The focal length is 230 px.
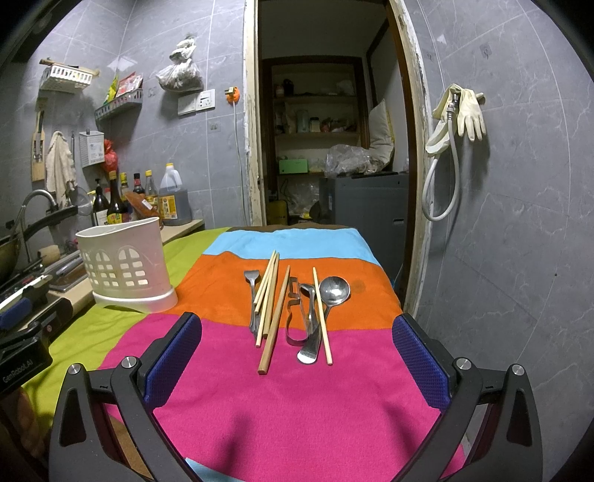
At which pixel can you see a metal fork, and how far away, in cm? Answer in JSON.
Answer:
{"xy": [252, 292], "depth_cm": 32.2}

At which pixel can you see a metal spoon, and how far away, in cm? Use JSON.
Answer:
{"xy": [332, 290], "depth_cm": 30.3}

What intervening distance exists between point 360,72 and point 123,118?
77.72 inches

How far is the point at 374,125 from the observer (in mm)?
1545

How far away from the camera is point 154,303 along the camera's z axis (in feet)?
0.910

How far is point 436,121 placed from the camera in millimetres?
707

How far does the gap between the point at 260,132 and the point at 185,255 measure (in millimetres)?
620

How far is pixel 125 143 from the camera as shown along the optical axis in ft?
2.569

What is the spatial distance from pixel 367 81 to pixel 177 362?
91.10 inches

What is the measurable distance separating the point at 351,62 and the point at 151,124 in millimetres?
1902

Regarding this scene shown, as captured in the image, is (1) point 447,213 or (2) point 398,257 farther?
(2) point 398,257

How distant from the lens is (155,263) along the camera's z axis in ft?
0.901

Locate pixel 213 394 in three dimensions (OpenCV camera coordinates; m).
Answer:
(-0.068, 0.124, 0.155)

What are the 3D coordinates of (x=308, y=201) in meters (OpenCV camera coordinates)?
(0.126, -0.424, 2.085)

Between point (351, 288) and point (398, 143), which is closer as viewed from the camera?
point (351, 288)

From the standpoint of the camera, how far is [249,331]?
0.814 feet

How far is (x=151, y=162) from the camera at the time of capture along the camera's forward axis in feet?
2.687

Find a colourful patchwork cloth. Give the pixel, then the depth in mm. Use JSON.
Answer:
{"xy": [297, 408], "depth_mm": 143}

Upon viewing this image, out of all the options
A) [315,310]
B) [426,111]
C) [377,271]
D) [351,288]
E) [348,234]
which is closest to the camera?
[315,310]

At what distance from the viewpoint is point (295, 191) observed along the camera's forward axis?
6.791ft

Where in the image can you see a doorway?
(326,148)
